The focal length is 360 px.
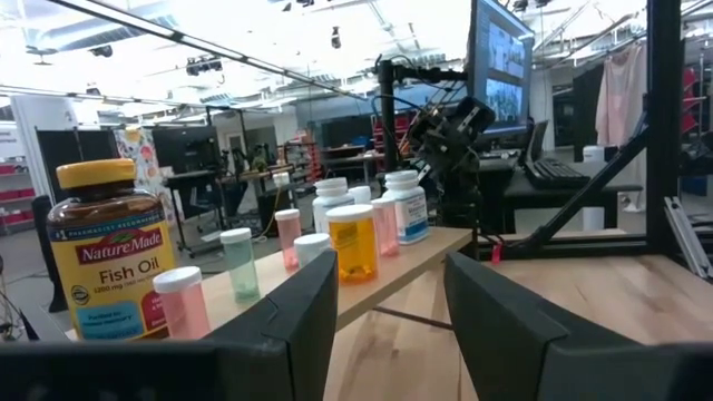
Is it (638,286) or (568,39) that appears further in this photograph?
(568,39)

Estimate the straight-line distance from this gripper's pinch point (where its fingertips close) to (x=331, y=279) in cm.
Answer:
2.7

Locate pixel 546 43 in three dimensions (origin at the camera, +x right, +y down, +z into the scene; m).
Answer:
(2.362, -2.024, 4.527)

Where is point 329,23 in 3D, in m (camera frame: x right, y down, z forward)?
(-0.392, -2.307, 4.607)

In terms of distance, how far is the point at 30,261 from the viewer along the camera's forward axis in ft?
11.658

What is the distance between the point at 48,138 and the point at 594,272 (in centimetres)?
459.6

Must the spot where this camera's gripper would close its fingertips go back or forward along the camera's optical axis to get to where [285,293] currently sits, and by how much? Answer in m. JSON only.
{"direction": "back", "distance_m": 0.033}

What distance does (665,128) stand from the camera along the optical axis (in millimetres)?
606

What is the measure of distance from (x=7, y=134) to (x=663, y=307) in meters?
5.789

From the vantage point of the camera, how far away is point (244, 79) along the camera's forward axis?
15.946 feet

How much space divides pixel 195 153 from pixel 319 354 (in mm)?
4503

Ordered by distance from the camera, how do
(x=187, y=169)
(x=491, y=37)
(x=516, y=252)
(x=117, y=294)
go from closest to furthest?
(x=117, y=294) → (x=516, y=252) → (x=491, y=37) → (x=187, y=169)

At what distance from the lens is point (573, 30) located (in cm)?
439.9

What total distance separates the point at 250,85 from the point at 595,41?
14.378 feet

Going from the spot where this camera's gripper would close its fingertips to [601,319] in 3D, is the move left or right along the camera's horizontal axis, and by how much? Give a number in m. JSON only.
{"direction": "right", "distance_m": 0.252}

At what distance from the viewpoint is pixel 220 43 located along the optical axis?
4.495 metres

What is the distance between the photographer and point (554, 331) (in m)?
0.061

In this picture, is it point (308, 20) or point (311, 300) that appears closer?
point (311, 300)

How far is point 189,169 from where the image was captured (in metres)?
4.079

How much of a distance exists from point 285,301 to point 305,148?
4.738m

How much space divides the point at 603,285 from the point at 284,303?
49.8 centimetres

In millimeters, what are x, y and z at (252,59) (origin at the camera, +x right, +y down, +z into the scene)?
(-1387, -1863, 4639)

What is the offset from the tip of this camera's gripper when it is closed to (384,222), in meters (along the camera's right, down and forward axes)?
(0.016, 0.000, 0.269)

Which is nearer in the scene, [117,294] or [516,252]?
[117,294]

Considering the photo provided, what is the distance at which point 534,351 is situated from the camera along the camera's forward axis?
0.061 m

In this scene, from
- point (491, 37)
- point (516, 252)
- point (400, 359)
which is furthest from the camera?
point (491, 37)

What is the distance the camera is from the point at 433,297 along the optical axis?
1.636 ft
